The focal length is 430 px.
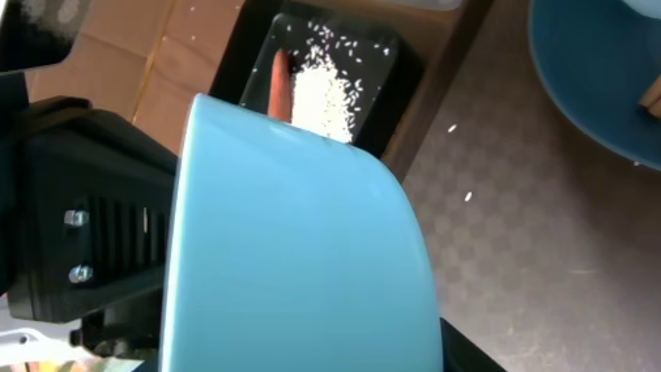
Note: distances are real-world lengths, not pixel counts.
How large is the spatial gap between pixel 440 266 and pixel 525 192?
76 mm

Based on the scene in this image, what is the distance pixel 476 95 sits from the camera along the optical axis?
0.310 meters

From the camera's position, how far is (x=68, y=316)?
13.9cm

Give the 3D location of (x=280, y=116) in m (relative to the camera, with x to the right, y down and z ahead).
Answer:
(-0.053, -0.072, 0.442)

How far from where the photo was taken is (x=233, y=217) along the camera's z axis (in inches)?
2.64

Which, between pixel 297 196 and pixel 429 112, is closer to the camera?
pixel 297 196

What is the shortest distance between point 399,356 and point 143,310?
0.345 meters

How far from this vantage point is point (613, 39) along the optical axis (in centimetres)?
24.6

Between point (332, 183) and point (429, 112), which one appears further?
point (429, 112)

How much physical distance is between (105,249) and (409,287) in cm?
11.1

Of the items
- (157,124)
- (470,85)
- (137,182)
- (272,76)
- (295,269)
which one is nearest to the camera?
(295,269)

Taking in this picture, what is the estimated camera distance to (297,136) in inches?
3.36

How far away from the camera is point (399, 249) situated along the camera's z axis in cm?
7.7

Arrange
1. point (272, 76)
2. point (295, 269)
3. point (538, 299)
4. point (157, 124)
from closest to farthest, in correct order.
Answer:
point (295, 269) < point (538, 299) < point (272, 76) < point (157, 124)

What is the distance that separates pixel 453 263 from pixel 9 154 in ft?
0.859

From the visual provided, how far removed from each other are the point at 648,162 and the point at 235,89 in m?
0.449

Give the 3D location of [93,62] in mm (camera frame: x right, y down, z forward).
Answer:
(-428, -224, 746)

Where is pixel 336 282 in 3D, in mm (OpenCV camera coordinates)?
(1, 16, 69)

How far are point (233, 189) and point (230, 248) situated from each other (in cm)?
1.0

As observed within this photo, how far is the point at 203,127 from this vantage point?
75 millimetres

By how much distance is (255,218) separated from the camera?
0.224 feet

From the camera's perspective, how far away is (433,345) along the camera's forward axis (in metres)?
0.073

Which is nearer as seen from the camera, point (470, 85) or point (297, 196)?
point (297, 196)
